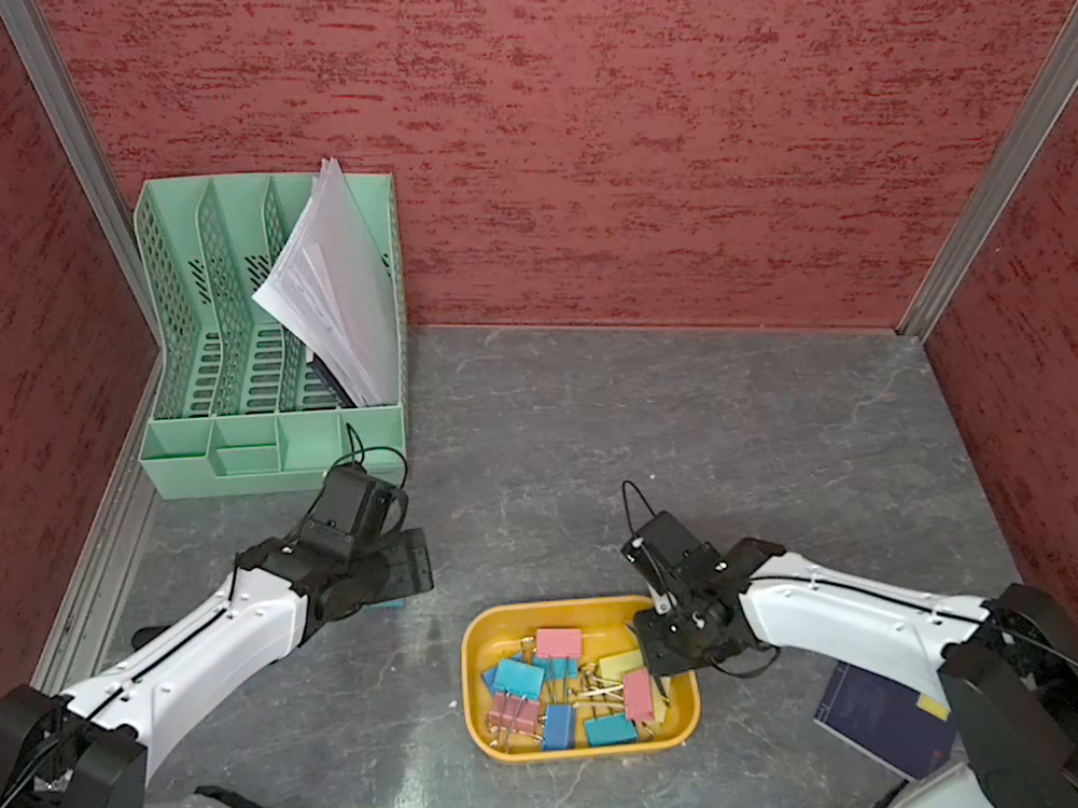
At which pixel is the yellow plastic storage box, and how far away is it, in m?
(542, 677), 0.838 m
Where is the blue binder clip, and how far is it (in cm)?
(559, 720), 83.5 cm
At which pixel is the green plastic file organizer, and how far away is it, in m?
(278, 302), 0.901 m
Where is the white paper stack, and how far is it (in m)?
(333, 286), 0.958 m
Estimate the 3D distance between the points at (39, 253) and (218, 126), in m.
0.268
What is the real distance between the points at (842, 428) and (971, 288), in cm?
28.0
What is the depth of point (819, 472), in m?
1.075
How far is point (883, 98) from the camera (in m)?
0.971
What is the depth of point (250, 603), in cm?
56.9
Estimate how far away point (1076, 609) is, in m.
0.926
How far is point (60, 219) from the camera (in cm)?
97.9
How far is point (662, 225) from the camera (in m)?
1.120
